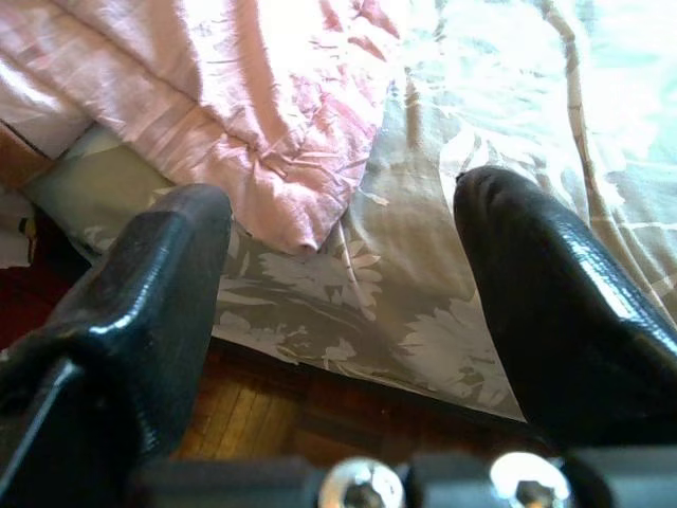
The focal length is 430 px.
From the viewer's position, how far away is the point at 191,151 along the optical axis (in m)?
0.307

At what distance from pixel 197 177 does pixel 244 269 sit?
8.4 centimetres

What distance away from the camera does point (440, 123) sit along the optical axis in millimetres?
332

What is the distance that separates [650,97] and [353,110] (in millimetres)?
259

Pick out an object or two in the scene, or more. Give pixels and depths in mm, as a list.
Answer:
- grey floral sheet (424, 307): 321 mm

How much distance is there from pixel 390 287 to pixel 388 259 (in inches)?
0.87

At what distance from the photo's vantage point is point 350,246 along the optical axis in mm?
308

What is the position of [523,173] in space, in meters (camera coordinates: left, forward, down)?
(-0.138, 0.309, -0.056)

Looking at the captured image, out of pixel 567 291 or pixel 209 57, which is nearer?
pixel 567 291

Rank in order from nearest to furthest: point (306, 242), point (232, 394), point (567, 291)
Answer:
point (567, 291) < point (306, 242) < point (232, 394)

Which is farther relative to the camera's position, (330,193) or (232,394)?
(232,394)

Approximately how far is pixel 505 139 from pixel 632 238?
11.4 cm

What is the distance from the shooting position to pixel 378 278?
1.025 feet

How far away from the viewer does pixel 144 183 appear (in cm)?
32.5

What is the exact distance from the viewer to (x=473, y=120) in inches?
13.16

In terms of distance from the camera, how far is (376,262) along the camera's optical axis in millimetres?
308

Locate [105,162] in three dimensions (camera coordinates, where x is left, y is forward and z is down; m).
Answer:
(0.178, 0.324, -0.066)

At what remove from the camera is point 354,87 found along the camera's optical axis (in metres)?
0.320
